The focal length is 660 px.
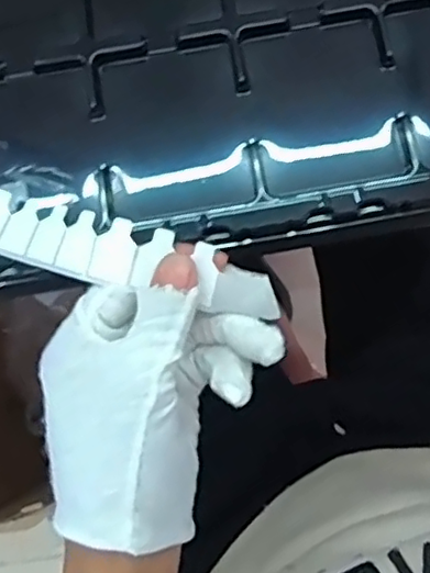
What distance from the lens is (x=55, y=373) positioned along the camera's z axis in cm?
30.0

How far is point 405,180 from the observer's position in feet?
1.10

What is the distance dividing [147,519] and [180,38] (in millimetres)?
240

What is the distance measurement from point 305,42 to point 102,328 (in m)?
0.19

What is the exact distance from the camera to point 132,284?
0.31 metres

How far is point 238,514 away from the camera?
53.6cm

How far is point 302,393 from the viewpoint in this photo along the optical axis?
558mm

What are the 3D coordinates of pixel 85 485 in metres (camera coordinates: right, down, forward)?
(-0.050, 0.076, 0.288)

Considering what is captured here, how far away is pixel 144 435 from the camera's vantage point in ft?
0.92

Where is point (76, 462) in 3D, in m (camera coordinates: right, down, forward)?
(-0.055, 0.068, 0.290)

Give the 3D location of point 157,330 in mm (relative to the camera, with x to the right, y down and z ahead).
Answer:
(-23, 16, 289)

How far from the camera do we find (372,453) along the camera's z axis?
1.729 ft

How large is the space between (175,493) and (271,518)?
0.790 ft

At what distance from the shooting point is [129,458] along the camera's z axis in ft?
0.92

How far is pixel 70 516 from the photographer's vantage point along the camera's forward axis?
0.952 ft
